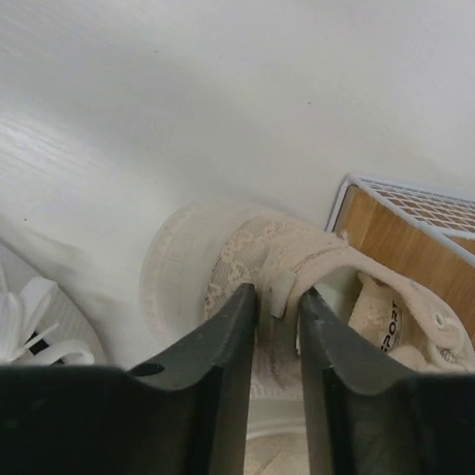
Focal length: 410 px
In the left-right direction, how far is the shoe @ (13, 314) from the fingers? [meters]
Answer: left by 0.122 m
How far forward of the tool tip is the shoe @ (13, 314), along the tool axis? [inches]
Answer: 0.5 in
